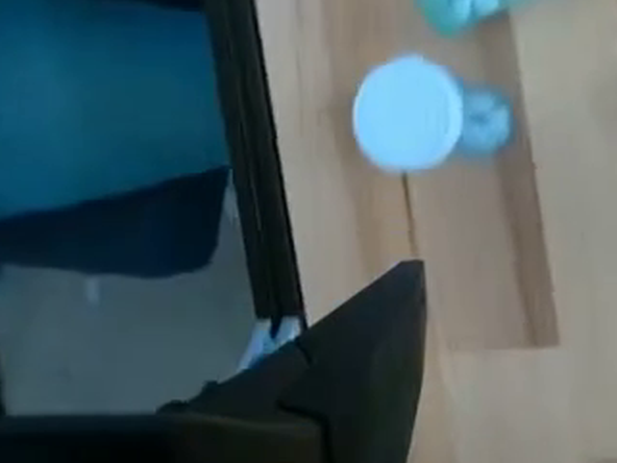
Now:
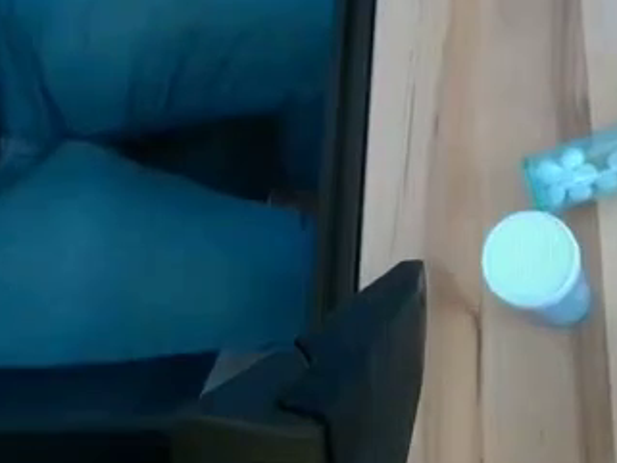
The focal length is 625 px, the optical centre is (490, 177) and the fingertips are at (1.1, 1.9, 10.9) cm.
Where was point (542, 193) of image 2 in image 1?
[446, 9]
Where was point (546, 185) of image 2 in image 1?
out of view
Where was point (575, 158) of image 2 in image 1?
out of view
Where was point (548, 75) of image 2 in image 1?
out of view
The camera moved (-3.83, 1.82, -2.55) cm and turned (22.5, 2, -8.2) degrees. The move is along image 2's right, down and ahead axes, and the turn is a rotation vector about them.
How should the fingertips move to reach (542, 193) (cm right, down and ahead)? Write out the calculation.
In image 1: (446, 9)
Lens distortion: small
With the camera's turn undone = (446, 9) rotated by (-22.5, -2, 8.2) degrees = (432, 252)
Disparity in x = 432 − 542 = -110 px
Pixels from centre = 432 − 490 = -58 px
Depth = (focal length × move right − pixels from centre × move ahead) ÷ disparity = (625 × (-3.83) − (-58) × (-2.55)) ÷ (-110) = (-2393.75 − 147.9) ÷ (-110) = -2541.65 ÷ (-110) = 23.1 cm
Right of the camera = (x − centre x) × depth ÷ focal length = (542 − 490) × 23.1 ÷ 625 = 1.9 cm
Down from the camera = (y − centre y) × depth ÷ focal length = (193 − 177) × 23.1 ÷ 625 = 0.6 cm
From the fingertips = (right, down, depth) − fingertips = (1.9, 0.6, 23.1) − (1.1, 1.9, 10.9) = (0.8, -1.3, 12.2) cm
Would the fingertips close on that exact spot? no
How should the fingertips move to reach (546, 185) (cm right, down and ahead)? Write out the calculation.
In image 1: out of view, so can't triangulate
Depth ≈ 22.7 cm
Right of the camera = (x − centre x) × depth ÷ focal length = (546 − 490) × 22.7 ÷ 625 = 2.0 cm
Down from the camera = (y − centre y) × depth ÷ focal length = (185 − 177) × 22.7 ÷ 625 = 0.3 cm
From the fingertips = (right, down, depth) − fingertips = (2.0, 0.3, 22.7) − (1.1, 1.9, 10.9) = (0.9, -1.6, 11.8) cm
Would the fingertips close on that exact spot? no
